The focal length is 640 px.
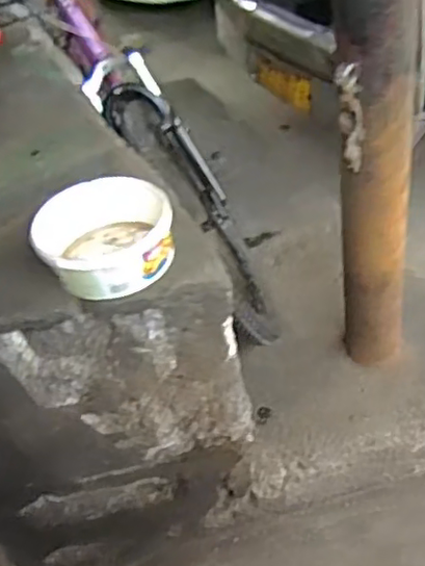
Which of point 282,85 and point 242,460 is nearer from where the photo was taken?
point 242,460

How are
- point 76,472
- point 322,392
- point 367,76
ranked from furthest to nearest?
point 322,392, point 76,472, point 367,76

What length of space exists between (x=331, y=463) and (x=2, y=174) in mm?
915

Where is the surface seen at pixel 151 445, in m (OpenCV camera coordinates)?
(-0.112, 0.310, 1.217)

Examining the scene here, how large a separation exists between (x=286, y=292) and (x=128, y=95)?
2.222 ft

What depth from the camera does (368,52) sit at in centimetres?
103.7

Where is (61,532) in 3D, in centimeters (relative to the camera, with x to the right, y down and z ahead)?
(-31.9, 53.9, 140.2)

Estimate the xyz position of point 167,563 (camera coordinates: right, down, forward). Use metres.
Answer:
(-0.102, 0.659, 1.484)

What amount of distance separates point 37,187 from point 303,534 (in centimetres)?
95.1

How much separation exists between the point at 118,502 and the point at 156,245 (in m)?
0.65

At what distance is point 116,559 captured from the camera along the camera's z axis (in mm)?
1468

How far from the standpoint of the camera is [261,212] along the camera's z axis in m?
2.19

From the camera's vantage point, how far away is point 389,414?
149.8cm

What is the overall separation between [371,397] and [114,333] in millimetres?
778

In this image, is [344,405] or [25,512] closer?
[25,512]

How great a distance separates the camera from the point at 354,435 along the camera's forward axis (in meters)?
1.47

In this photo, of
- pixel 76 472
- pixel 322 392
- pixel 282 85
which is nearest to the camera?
pixel 76 472

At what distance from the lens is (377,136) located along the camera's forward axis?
114.5 cm

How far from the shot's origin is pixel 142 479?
1302 millimetres

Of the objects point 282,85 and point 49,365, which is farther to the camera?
point 282,85

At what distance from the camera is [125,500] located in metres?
1.35

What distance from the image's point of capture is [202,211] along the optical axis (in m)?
1.68

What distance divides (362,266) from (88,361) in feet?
2.04
